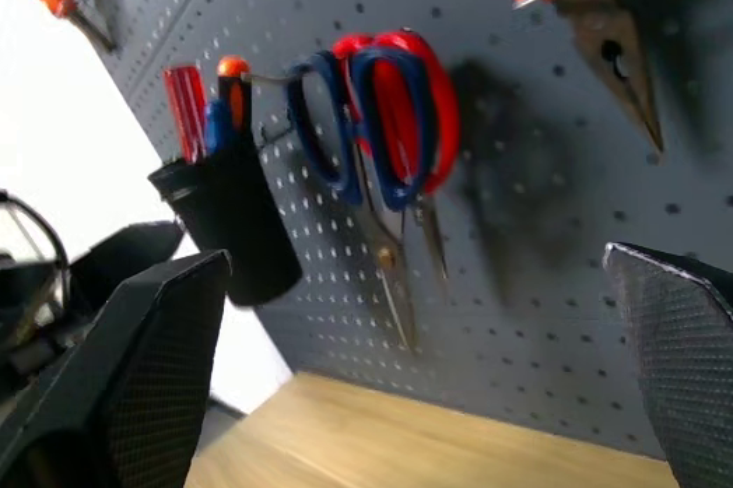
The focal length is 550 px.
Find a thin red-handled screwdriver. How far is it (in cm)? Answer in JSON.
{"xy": [183, 106], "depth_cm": 36.1}
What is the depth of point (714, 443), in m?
0.073
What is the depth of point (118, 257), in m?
0.252
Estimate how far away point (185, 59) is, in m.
0.471
